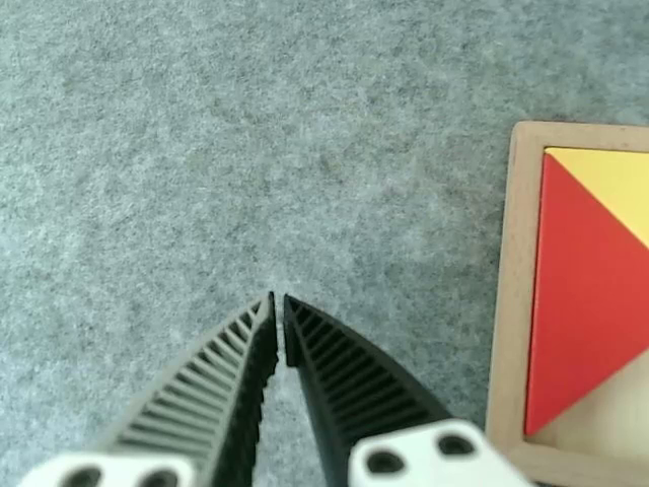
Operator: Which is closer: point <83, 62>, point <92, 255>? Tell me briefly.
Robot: Point <92, 255>, it seems.
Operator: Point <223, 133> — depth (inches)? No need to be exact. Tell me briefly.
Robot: Roughly 8 inches.
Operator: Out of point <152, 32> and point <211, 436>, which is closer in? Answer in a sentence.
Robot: Pretty sure it's point <211, 436>.
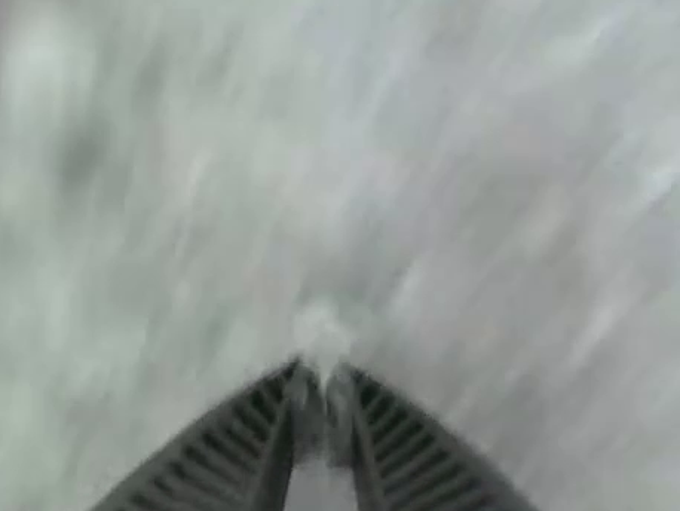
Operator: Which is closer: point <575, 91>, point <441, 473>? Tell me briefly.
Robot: Point <441, 473>, it seems.
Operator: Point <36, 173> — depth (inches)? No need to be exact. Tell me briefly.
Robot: Roughly 5 inches.
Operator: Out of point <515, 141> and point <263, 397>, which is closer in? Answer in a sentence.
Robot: Pretty sure it's point <263, 397>.
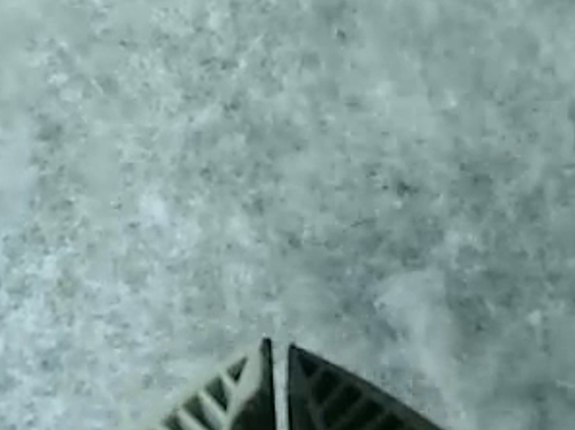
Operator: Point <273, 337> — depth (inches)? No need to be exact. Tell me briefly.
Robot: Roughly 6 inches.
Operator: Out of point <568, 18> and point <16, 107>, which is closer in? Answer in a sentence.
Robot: Pretty sure it's point <568, 18>.
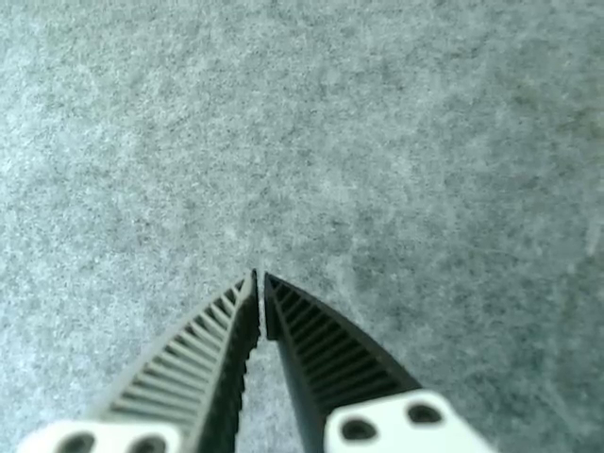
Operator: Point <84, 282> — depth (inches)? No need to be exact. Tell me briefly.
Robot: Roughly 8 inches.
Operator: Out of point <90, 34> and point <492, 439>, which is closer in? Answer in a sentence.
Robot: Pretty sure it's point <492, 439>.
